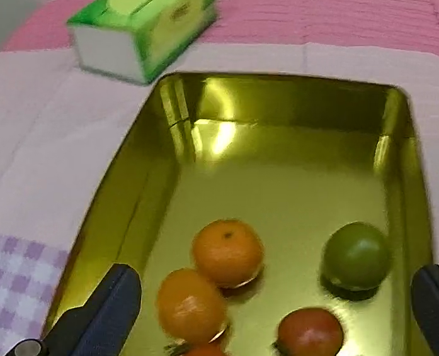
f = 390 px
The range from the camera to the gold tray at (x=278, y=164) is 26.6 cm.
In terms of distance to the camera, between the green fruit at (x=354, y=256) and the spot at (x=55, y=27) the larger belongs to the spot at (x=55, y=27).
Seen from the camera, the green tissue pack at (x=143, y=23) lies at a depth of 31.2 cm.
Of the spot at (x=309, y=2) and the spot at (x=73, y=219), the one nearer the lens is the spot at (x=73, y=219).
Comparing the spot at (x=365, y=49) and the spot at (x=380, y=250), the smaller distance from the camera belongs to the spot at (x=380, y=250).
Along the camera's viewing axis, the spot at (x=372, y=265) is 18.2 cm out.
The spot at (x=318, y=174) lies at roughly 25.6 cm from the camera.
